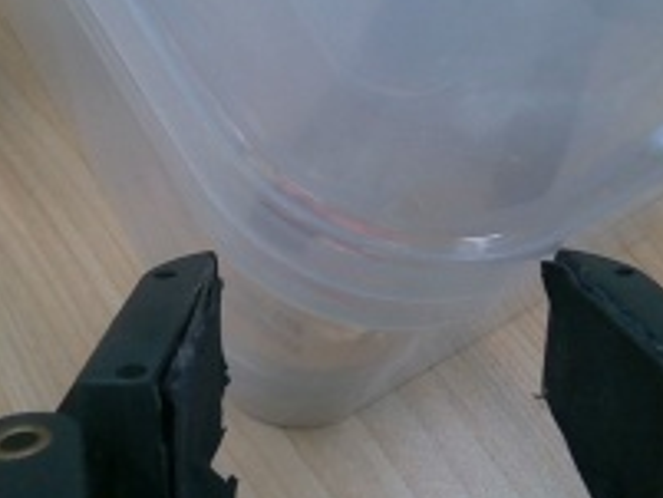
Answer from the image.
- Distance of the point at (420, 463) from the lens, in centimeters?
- Approx. 19.3 cm
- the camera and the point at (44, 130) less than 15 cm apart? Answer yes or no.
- No
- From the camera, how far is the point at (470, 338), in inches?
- Approx. 8.2 in
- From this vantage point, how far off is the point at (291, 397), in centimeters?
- Approx. 17.5 cm
